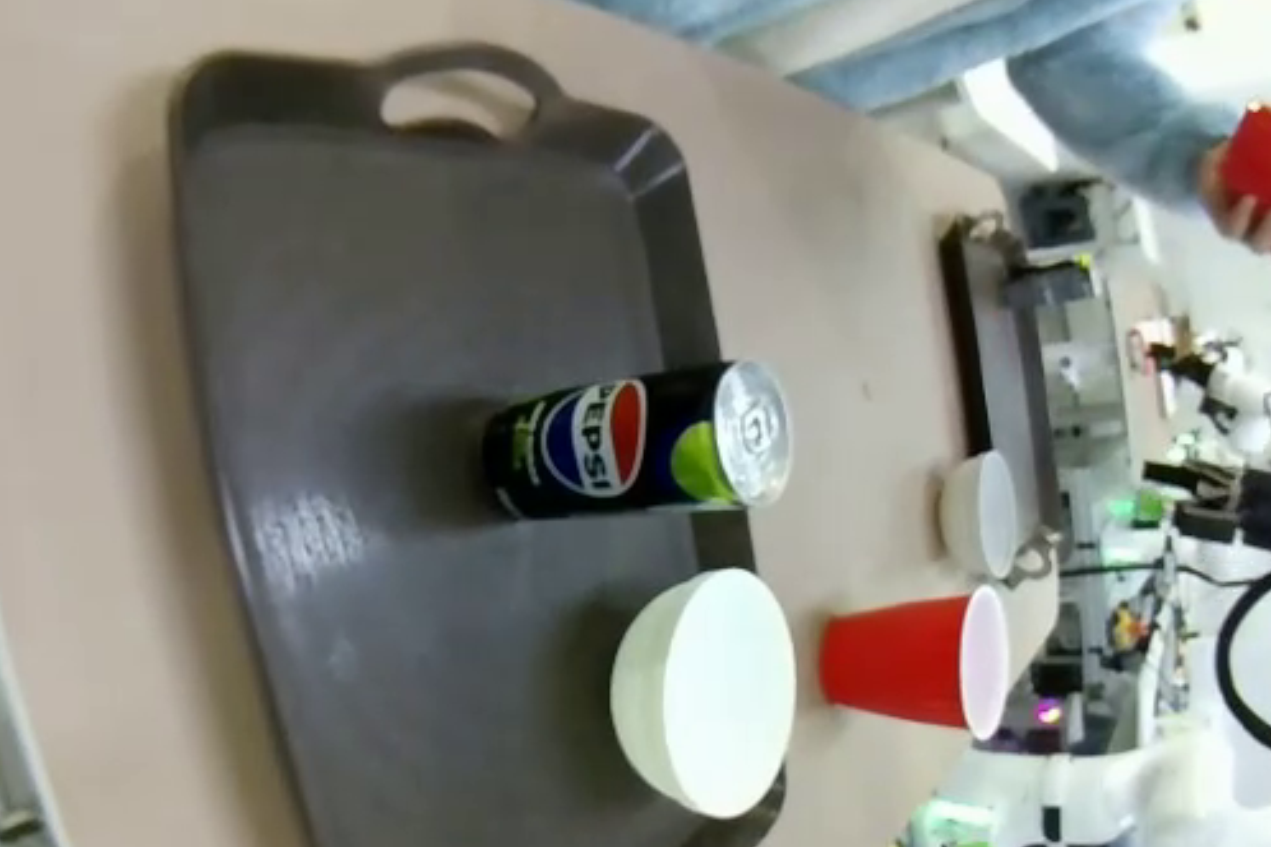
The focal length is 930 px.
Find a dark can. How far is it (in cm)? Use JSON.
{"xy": [698, 437], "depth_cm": 29.7}
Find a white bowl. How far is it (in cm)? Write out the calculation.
Pixel: (705, 679)
Endpoints: (703, 575), (703, 812)
Span in pixels = 812 - 575 = 237 px
Real span: about 10.3 cm
Distance = focal length * real span / span in pixels = 930 * 10.3 / 237 = 40.4 cm
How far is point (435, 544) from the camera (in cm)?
34.7
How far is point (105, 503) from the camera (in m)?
0.246
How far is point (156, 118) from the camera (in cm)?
25.6
